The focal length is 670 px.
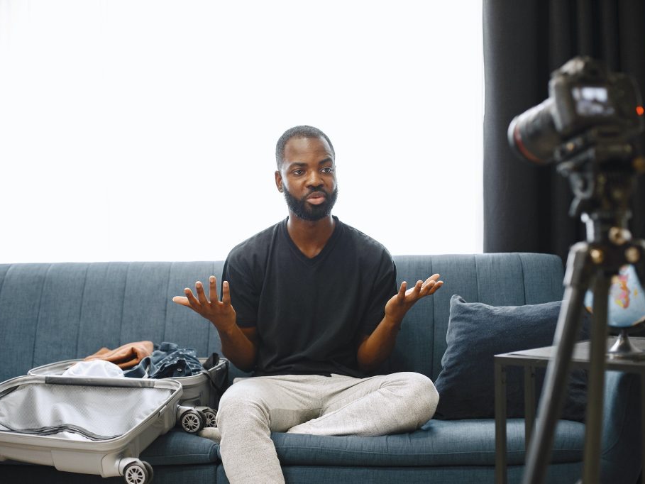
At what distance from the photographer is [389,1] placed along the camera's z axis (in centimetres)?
289

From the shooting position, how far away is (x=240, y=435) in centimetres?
166

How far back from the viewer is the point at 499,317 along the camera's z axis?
6.84 feet

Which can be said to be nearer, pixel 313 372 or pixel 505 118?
pixel 313 372

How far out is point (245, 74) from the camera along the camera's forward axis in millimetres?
2979

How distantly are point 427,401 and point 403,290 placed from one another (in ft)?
1.02

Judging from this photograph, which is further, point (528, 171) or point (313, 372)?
point (528, 171)

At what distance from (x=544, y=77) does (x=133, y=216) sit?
184cm

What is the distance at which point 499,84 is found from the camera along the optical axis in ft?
8.57

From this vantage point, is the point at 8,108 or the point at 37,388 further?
the point at 8,108

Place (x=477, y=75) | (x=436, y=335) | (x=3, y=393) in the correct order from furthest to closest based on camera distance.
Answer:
(x=477, y=75) → (x=436, y=335) → (x=3, y=393)

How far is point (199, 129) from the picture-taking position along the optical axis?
297cm

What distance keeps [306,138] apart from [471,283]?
77 centimetres

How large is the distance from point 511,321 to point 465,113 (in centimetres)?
108

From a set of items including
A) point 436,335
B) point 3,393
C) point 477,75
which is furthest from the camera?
point 477,75

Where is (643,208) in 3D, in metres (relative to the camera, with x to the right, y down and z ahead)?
(1.19, -0.12, 2.47)

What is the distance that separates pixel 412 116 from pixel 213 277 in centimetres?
142

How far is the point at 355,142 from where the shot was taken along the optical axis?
9.39 feet

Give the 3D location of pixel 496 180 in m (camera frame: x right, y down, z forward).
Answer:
(0.68, -0.24, 2.60)

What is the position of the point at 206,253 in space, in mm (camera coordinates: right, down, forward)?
(-511, 51, 2931)

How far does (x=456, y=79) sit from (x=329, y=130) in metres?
0.58

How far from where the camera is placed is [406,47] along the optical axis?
113 inches

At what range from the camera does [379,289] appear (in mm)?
2162
